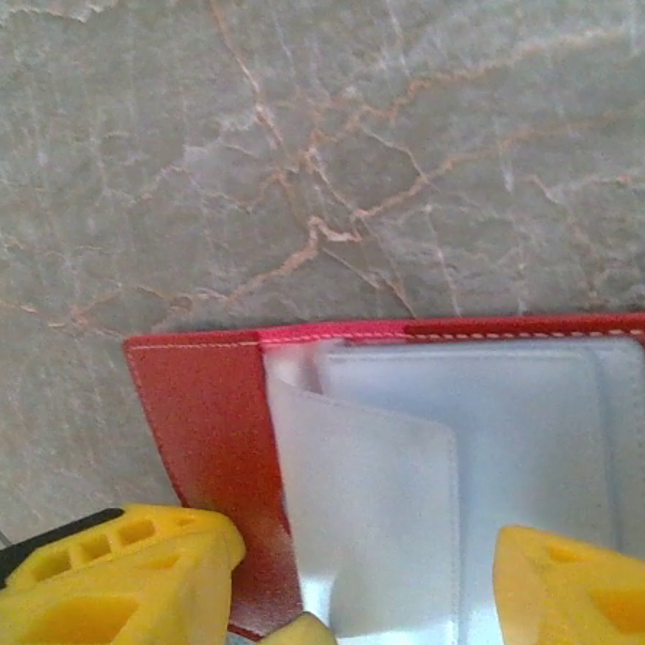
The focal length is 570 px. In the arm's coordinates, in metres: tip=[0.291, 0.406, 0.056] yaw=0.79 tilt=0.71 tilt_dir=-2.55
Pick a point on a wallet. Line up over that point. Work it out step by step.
Wallet: pixel (369, 452)
Spot straight below the gripper: (445, 483)
Gap right in the image ≈ -0.018 m
Gap up in the image ≈ 0.001 m
Image right, in the arm's axes = (cos(yaw), sin(yaw)) = (cos(0.79), sin(0.79)) = (0.704, 0.710)
Image up, in the arm's axes = (-sin(yaw), cos(yaw)) = (-0.710, 0.704)
Move = gap right · image right + gap up · image up = -0.018 · (0.704, 0.710) + 0.001 · (-0.710, 0.704) = (-0.013, -0.012) m
Target = tip + move = (0.291, 0.406) + (-0.013, -0.012) = (0.278, 0.394) m
Distance to move = √((-0.013)² + (-0.012)²) = 0.018 m
Lined up to begin with (within 0.02 m)? 0.018 < 0.02, so yes
